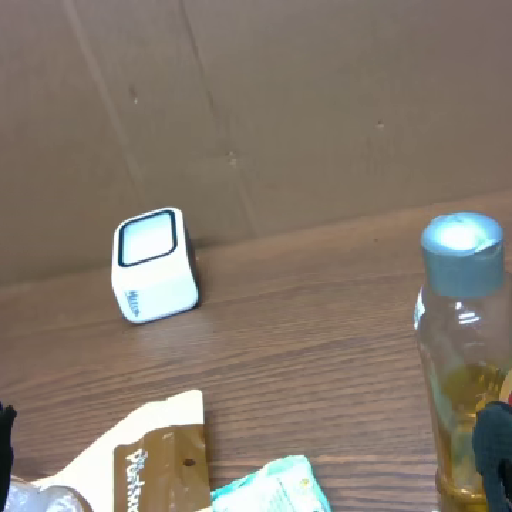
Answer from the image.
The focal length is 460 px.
how far do my fingers have to go to hit the teal packet at (279, 489), each way
Report lengths in cm.
right by 1.3, then down by 15.8, then forward by 10.9

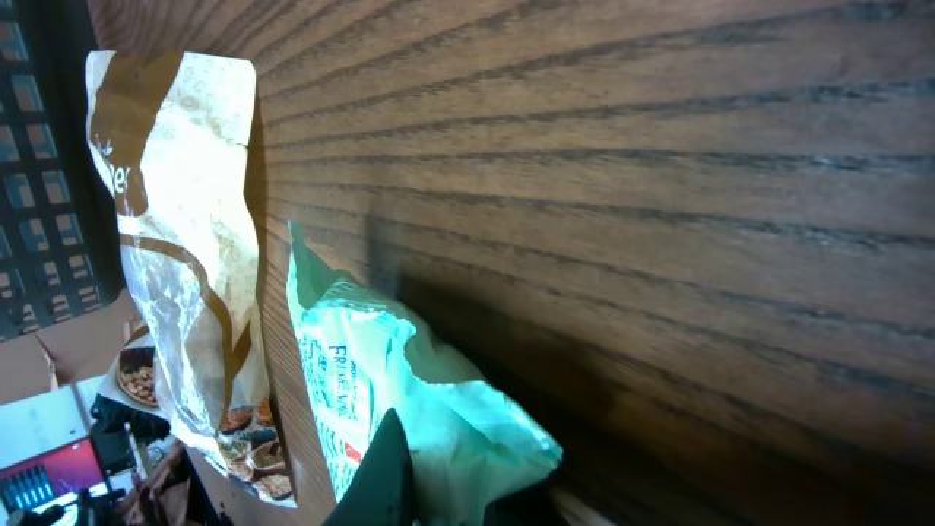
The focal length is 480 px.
how far do my fingers have to go to hit the teal packet at (377, 366), each way
Report lengths in cm.
left by 1.6, then up by 1.7, then back by 0.1

